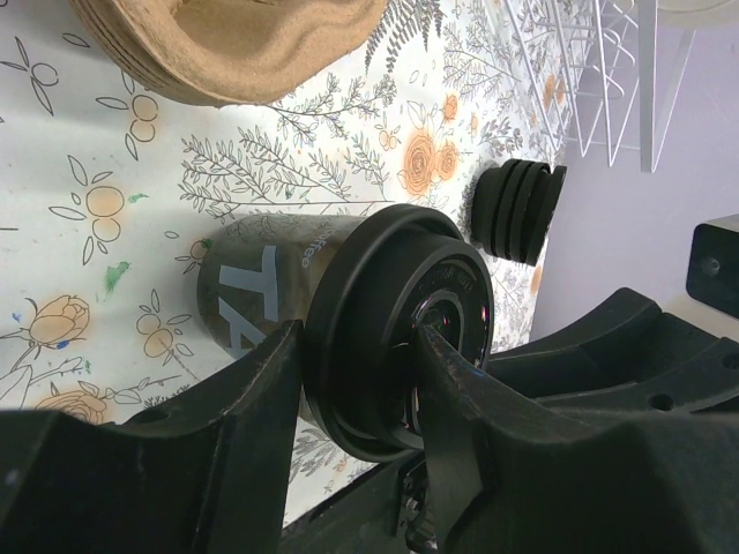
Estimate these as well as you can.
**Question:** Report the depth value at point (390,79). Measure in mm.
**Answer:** 272 mm

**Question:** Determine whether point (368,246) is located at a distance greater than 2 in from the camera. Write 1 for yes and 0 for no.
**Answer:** 1

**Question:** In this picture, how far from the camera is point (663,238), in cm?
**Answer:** 58.0 cm

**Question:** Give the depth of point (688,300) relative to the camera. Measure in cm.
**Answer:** 22.8 cm

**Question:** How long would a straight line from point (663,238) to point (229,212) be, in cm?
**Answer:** 58.9 cm

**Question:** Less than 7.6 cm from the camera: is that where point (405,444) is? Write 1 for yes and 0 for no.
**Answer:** 0

